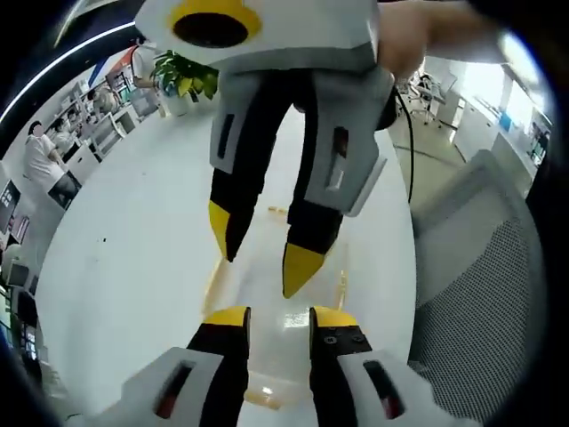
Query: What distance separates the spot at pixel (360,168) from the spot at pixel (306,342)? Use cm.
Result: 19.3 cm
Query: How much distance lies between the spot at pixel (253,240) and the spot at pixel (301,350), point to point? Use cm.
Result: 15.8 cm
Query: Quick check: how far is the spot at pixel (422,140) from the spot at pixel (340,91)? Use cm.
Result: 274.3 cm
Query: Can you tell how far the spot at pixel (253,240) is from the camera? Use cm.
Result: 26.0 cm
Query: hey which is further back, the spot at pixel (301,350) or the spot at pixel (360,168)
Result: the spot at pixel (301,350)
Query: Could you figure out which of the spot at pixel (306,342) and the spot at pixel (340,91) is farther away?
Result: the spot at pixel (306,342)
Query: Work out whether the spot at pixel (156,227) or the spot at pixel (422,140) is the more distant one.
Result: the spot at pixel (422,140)
